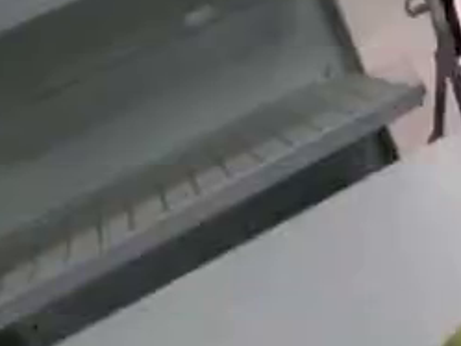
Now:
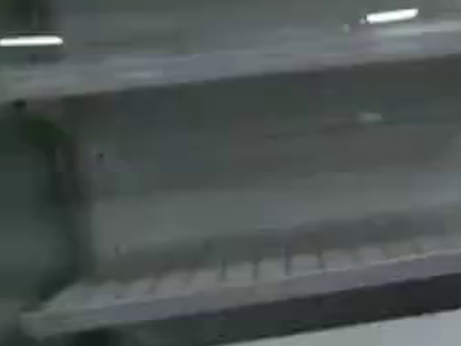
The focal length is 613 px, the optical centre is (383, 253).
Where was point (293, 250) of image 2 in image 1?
[164, 185]
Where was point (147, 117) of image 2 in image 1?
out of view
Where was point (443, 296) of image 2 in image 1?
[330, 178]
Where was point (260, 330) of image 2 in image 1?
[163, 273]
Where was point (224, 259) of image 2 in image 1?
[96, 218]
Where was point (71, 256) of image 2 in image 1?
out of view
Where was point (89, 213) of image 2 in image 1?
out of view
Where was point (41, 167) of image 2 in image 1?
out of view
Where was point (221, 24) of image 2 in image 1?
out of view
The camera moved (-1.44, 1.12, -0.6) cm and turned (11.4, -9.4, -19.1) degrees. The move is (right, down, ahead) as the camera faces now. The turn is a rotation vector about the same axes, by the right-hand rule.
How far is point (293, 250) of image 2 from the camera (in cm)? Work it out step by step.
In image 1: (164, 185)
Lens distortion: small
Without the rotation = (164, 185) rotated by (-11.4, 9.4, 19.1) degrees = (285, 257)
Parallax in x = 285 - 293 = -8 px, too small to triangulate
Depth by eye ≈ 117.3 cm
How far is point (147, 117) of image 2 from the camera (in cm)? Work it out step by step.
In image 1: out of view, so can't triangulate
Depth by eye ≈ 125.5 cm
